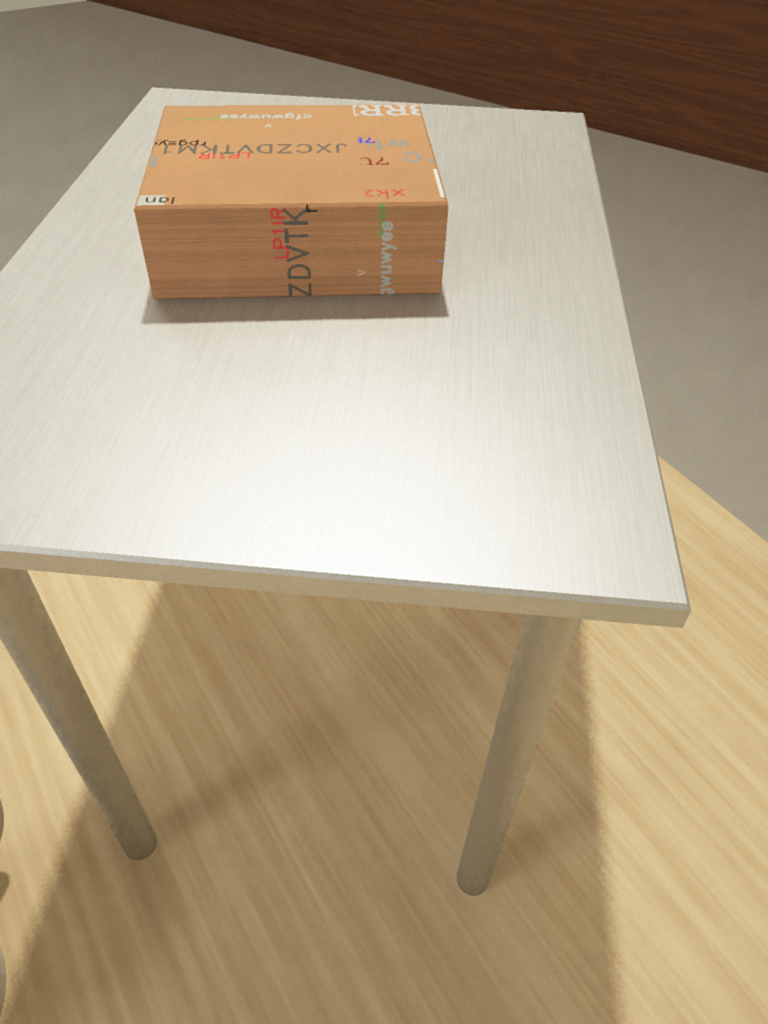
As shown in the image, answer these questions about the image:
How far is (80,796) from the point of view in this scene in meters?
0.374

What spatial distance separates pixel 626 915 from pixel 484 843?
0.091 m

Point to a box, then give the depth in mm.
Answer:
(292, 202), 212 mm

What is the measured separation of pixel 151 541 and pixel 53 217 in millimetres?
154

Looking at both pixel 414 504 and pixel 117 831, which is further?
pixel 117 831

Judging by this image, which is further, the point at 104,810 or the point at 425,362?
the point at 104,810

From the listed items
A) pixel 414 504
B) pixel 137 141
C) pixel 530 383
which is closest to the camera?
pixel 414 504

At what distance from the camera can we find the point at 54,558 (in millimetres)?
165

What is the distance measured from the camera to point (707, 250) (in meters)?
2.280

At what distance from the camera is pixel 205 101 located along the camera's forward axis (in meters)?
0.335

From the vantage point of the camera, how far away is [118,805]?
0.313 metres

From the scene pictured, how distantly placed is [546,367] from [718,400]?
69.32 inches

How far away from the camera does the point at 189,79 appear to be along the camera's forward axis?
312.6 centimetres

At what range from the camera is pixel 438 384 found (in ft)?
0.674

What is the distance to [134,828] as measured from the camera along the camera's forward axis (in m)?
0.332

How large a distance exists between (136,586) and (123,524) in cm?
30.6

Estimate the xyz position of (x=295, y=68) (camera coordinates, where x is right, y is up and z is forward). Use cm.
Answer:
(-36.4, 182.5, 324.2)

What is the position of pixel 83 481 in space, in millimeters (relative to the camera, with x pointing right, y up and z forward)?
(-68, 7, 178)
